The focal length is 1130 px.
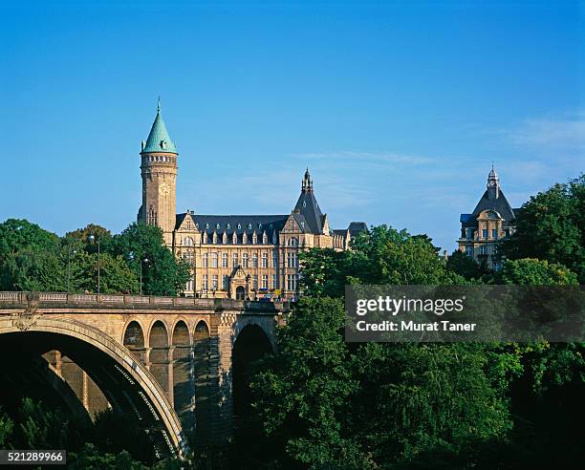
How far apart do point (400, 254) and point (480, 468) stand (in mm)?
18758

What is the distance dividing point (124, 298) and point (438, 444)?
14843mm

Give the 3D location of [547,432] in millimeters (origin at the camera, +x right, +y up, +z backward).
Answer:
(12490, -9678, -55188)

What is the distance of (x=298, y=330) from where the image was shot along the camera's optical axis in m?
53.7

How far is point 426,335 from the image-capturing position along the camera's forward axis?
54344mm

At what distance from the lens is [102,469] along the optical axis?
141ft

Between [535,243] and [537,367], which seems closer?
[537,367]

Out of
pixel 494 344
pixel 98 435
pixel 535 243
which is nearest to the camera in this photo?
pixel 98 435

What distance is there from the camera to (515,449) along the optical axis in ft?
143

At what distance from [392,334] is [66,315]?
17419 mm

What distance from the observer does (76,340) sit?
44031 millimetres

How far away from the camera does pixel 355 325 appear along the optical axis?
55281mm

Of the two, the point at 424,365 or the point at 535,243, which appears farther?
the point at 535,243

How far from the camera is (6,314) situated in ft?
128

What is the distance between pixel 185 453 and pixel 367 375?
376 inches

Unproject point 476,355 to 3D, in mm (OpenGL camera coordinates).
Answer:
(8807, -5787, -53875)

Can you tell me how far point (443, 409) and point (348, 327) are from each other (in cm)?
687

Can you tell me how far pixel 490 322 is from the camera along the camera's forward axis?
188 feet

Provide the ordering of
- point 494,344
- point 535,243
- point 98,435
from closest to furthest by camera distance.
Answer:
point 98,435
point 494,344
point 535,243

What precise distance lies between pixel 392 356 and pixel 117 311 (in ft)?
44.2

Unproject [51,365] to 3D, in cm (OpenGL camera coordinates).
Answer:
(-1056, -571, -4925)

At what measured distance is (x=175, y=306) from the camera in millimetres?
54719

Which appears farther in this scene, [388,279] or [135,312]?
[388,279]
